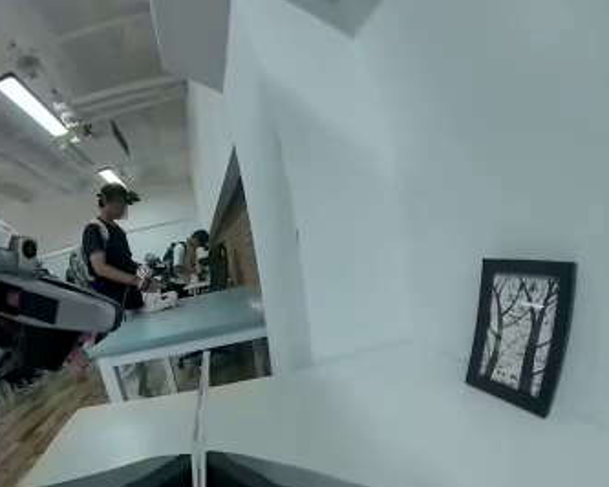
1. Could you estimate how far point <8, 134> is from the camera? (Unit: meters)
2.219 m
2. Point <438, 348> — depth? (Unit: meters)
0.433 m
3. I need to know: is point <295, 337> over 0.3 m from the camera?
Yep
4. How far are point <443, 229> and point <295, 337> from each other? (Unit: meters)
0.312 m
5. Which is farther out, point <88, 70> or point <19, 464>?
Point <88, 70>
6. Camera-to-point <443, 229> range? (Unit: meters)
0.421 m
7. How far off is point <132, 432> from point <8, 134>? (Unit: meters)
4.241 m
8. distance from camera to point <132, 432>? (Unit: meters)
0.239 m
